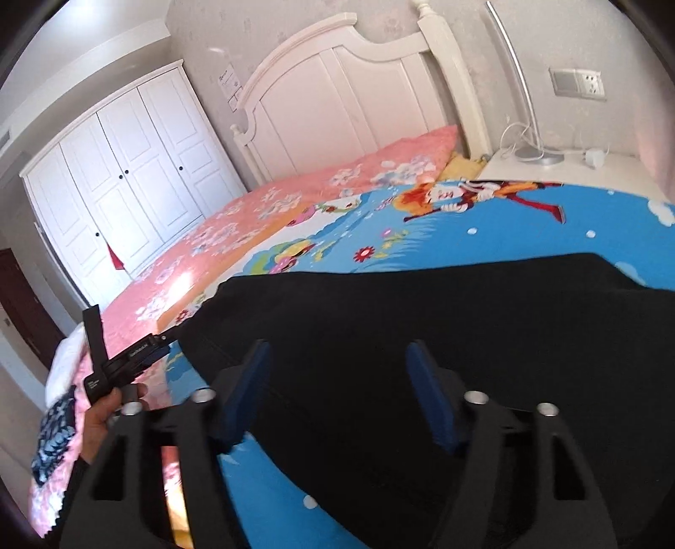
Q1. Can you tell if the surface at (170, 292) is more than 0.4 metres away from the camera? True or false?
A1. true

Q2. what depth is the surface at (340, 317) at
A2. roughly 0.246 metres

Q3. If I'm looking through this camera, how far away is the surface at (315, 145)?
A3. roughly 1.129 metres

